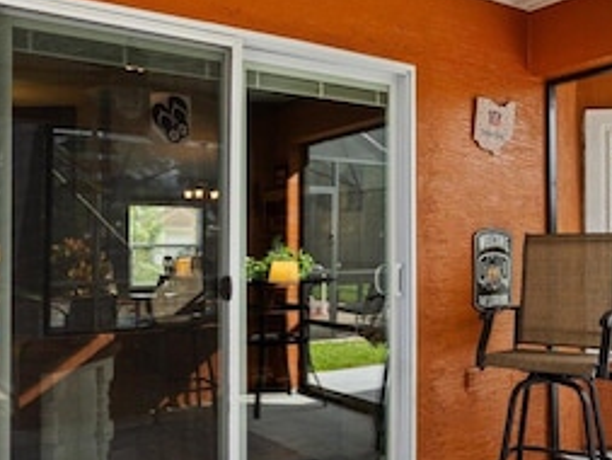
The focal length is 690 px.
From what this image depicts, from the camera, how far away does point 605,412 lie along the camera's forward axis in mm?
4221

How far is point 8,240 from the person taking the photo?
2.59 meters

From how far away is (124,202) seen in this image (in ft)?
9.08

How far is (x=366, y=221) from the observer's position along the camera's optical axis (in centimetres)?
339

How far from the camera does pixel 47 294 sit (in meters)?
2.64

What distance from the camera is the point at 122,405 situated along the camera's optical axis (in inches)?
109

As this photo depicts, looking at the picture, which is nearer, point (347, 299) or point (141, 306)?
point (141, 306)

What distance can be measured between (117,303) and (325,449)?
1237 mm

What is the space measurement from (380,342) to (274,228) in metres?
0.80

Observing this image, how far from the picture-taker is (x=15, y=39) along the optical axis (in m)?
2.61

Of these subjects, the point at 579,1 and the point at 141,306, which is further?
the point at 579,1

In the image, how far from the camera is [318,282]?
10.7 ft

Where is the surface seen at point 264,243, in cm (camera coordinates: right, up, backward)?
(-16, -6, -313)

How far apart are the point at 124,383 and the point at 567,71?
2705 mm

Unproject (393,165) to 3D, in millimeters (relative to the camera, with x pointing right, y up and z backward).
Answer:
(447, 319, -3421)

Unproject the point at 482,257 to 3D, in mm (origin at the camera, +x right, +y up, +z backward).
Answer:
(943, -148, -3559)

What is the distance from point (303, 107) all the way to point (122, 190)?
3.03 feet

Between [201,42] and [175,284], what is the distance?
3.21 feet

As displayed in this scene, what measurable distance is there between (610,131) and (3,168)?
3.38 m

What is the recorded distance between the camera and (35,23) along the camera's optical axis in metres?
2.64

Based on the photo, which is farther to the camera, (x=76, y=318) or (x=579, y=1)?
(x=579, y=1)
